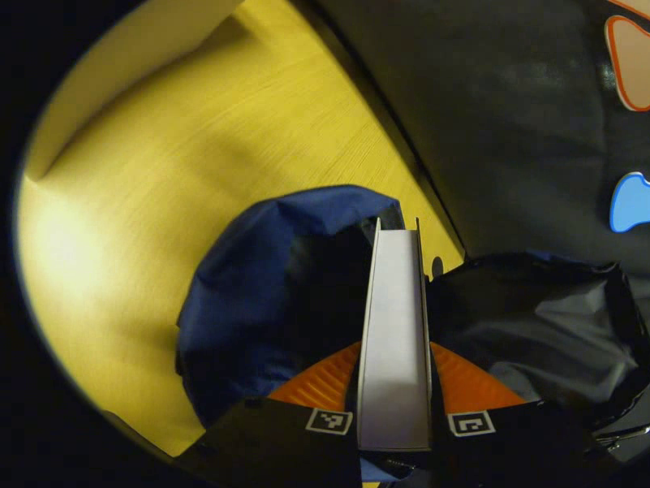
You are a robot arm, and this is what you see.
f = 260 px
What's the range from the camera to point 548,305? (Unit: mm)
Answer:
129
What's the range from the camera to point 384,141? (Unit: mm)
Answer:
342
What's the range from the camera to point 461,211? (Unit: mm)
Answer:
424
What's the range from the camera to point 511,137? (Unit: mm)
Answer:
231
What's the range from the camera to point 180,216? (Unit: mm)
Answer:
174
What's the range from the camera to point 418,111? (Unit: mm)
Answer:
278
